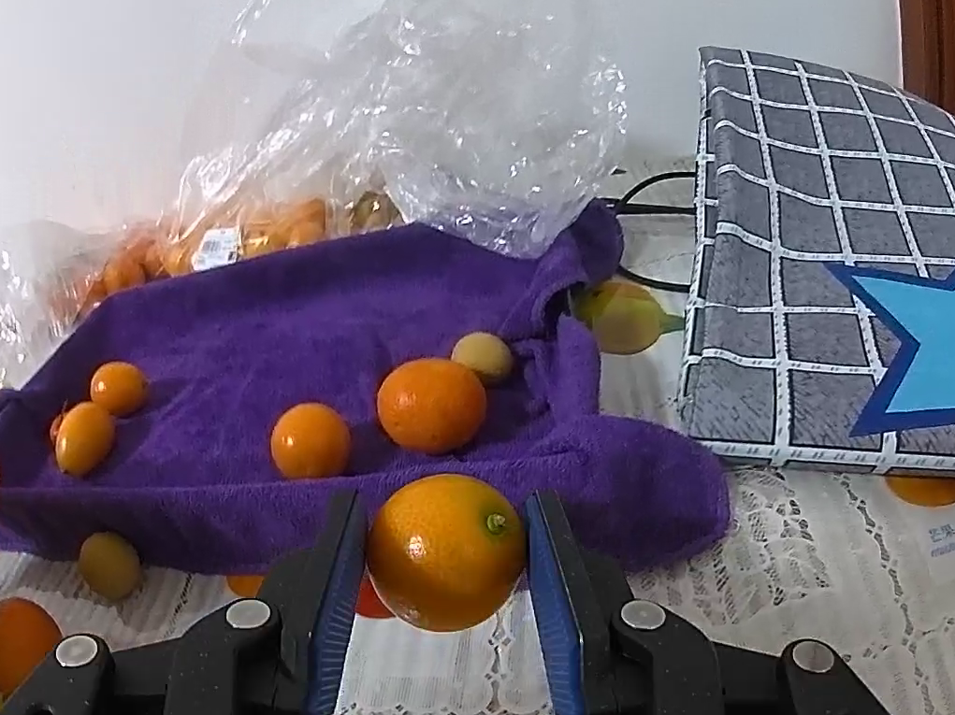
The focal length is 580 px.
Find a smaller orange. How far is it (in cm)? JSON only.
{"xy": [446, 550], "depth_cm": 10.5}
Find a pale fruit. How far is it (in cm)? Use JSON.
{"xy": [109, 564], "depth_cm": 18.9}
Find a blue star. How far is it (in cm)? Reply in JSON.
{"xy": [919, 304], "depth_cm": 18.8}
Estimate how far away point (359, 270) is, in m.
0.35
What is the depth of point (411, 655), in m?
0.16
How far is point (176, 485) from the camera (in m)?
0.24
